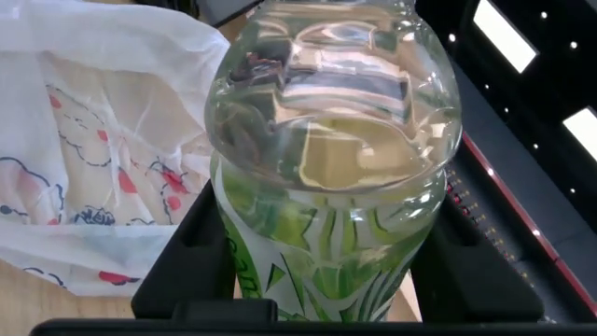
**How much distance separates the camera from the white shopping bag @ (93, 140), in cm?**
around 29.5 centimeters

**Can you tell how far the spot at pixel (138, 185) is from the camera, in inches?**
around 12.4 inches

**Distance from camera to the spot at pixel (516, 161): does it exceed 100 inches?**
no

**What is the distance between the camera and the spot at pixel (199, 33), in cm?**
around 37.3 centimeters

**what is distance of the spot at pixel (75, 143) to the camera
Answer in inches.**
around 10.8 inches

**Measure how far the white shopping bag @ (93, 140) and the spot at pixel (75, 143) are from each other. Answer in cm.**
around 2.1 centimeters

